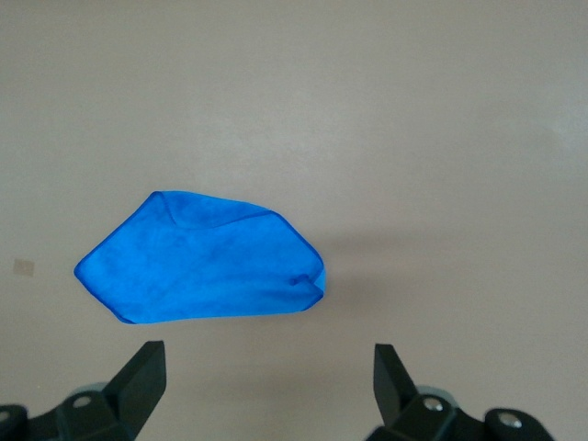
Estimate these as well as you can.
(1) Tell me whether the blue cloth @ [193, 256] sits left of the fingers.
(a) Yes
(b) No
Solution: a
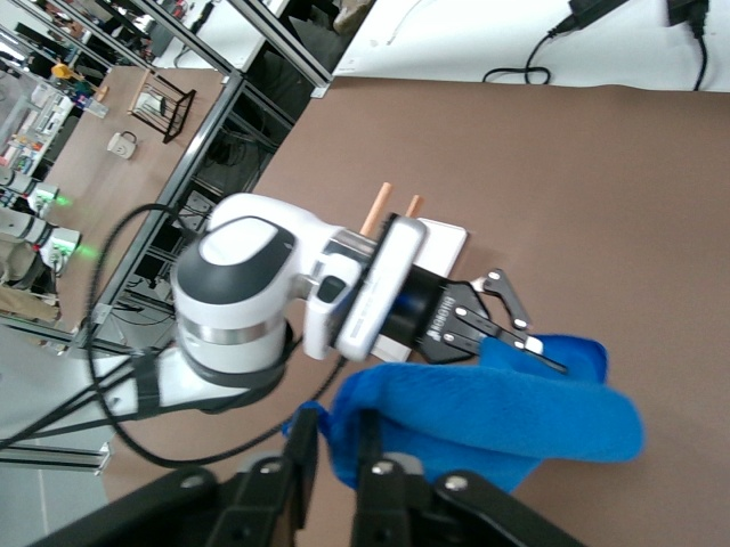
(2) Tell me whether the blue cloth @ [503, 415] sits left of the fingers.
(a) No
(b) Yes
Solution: a
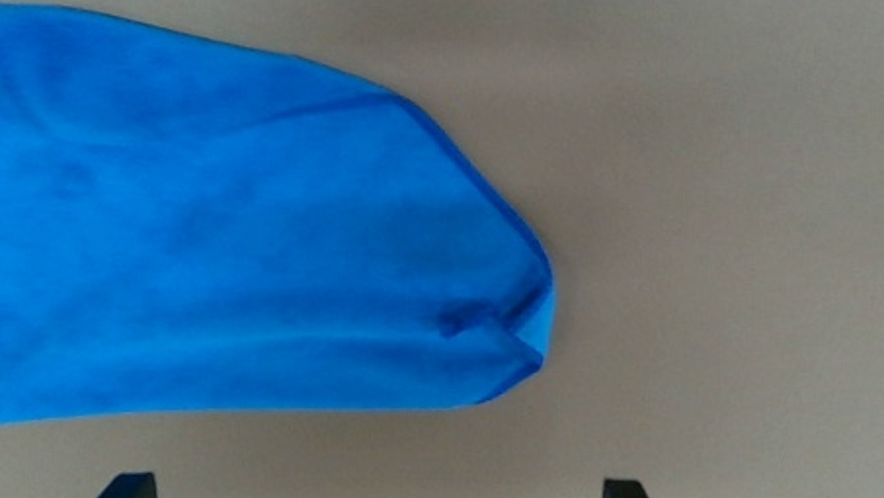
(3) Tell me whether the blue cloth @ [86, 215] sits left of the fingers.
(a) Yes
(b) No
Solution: a
